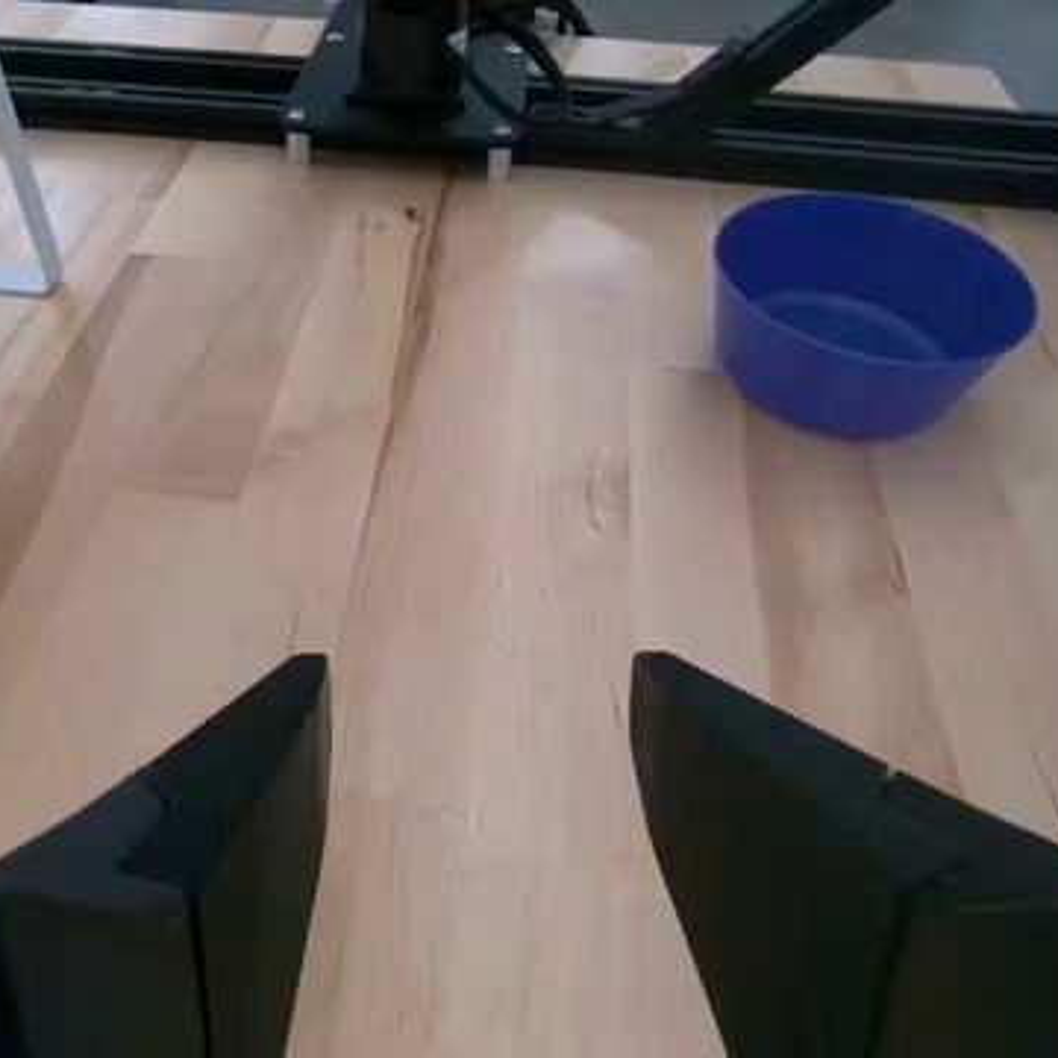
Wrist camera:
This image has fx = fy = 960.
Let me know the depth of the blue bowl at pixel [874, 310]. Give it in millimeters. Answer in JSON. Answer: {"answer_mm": 415}
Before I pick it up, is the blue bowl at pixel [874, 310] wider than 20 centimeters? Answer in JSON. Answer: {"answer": false}
